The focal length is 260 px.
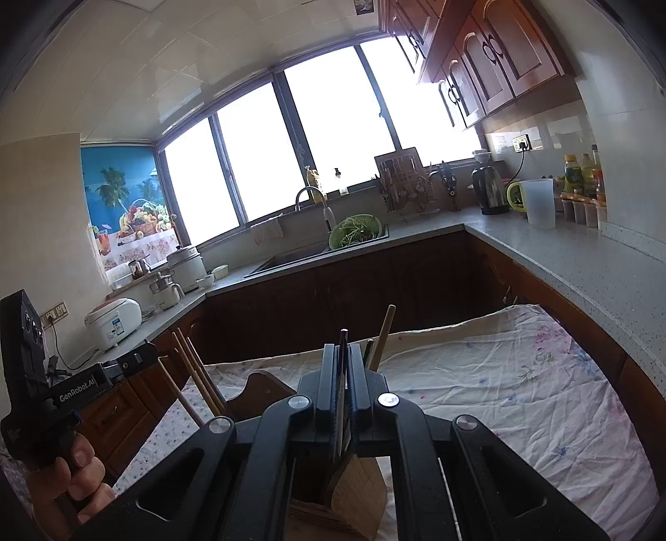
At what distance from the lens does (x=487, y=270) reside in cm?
84.5

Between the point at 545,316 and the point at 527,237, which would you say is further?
the point at 527,237

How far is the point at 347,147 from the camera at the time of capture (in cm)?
164.4

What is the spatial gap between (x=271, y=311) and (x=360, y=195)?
0.906 metres

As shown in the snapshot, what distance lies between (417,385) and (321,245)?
1304mm

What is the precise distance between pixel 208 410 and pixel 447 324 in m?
1.109

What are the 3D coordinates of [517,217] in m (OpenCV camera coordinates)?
(0.731, -0.281, 0.835)

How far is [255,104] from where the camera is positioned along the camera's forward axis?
1.614 metres

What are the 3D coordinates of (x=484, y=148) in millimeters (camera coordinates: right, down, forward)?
(1059, -997, 1444)

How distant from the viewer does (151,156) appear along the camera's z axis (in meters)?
1.717

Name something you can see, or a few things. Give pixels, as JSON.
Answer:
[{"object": "wooden handle", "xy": [383, 337]}]

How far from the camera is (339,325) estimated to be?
4.249ft

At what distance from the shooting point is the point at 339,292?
4.033 feet

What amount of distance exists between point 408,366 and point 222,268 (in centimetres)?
159.2

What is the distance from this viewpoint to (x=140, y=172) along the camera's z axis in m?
1.597

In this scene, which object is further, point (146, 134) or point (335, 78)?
point (146, 134)

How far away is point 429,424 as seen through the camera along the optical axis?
7.1cm

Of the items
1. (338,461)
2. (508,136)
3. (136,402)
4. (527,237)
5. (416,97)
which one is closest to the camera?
(338,461)
